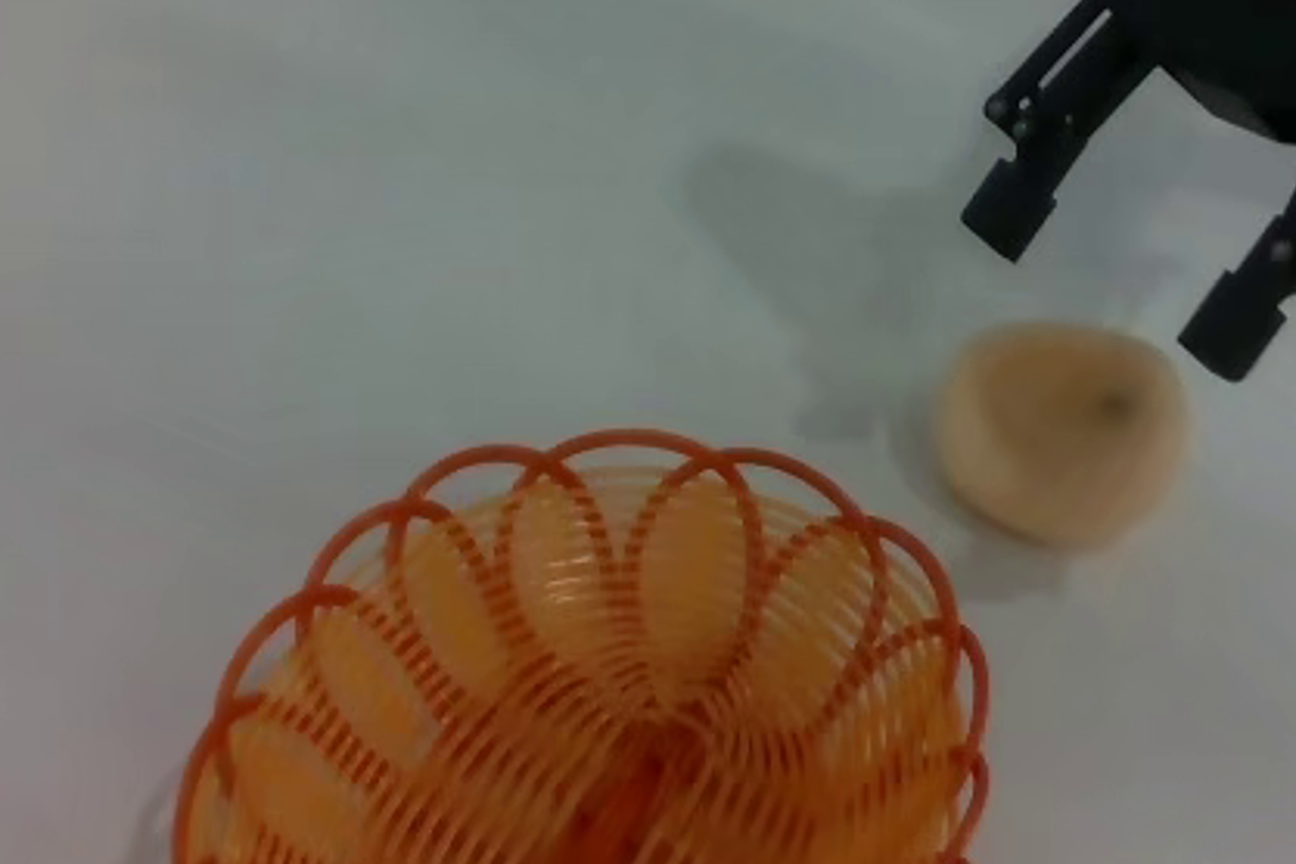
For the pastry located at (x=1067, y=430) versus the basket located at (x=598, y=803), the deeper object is the pastry.
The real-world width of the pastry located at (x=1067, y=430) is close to 0.065 meters.
